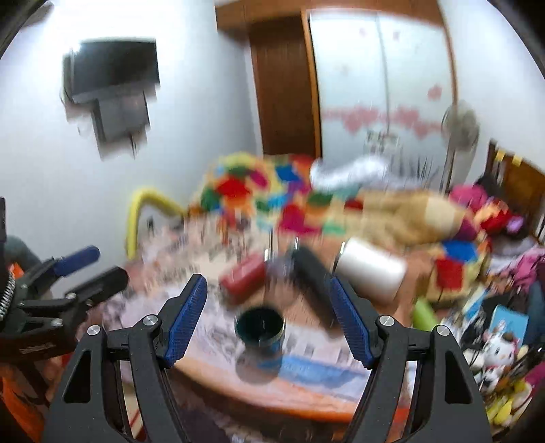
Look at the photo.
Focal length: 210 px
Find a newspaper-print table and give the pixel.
x=307, y=392

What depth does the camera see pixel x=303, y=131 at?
It's about 2545 mm away.

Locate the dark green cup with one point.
x=261, y=329

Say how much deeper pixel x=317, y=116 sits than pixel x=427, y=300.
Around 1403 mm, I think.

